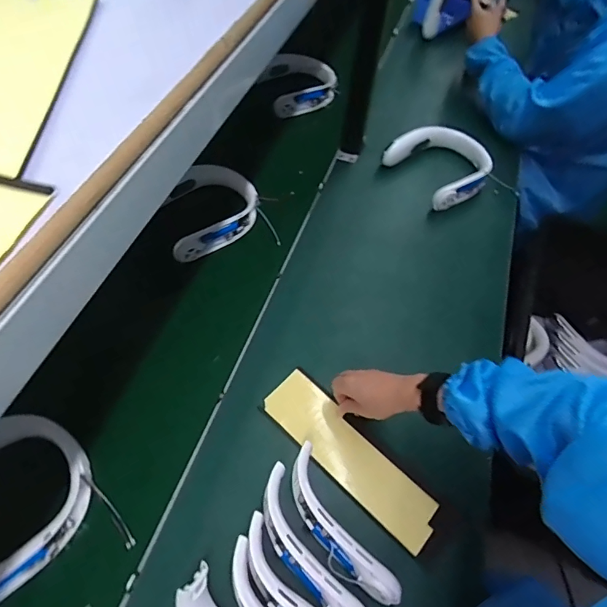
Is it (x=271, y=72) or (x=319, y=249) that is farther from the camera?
(x=271, y=72)

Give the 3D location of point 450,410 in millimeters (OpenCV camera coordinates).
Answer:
(157, 115, 468)

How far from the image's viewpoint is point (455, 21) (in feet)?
4.279

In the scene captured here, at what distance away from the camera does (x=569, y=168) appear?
1112mm

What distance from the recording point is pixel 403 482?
59.9 centimetres

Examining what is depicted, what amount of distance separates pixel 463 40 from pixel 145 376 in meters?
1.372

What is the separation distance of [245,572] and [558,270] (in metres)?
1.094

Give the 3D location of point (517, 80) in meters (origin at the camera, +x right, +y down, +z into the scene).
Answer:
(0.482, -0.503, 0.982)

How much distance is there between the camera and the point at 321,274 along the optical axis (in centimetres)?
80.1

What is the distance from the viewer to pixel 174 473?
1.931 feet

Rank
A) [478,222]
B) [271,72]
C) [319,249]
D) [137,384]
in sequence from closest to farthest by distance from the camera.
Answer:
[137,384]
[319,249]
[478,222]
[271,72]

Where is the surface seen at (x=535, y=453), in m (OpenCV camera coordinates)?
(0.204, 0.132, 0.384)

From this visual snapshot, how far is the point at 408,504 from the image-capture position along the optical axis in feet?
1.927

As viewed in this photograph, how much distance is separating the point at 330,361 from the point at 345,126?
0.533 meters

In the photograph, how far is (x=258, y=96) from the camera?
1101 mm

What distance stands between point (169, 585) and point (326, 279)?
51.5cm

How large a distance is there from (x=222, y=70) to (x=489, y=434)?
408 mm

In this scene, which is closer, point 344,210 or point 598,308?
point 344,210

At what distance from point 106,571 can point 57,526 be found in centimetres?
8.2

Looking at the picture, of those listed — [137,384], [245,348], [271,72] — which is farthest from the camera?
[271,72]

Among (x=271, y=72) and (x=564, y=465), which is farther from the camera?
(x=271, y=72)

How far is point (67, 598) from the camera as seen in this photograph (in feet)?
1.670

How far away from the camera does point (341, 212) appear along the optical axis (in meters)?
0.878
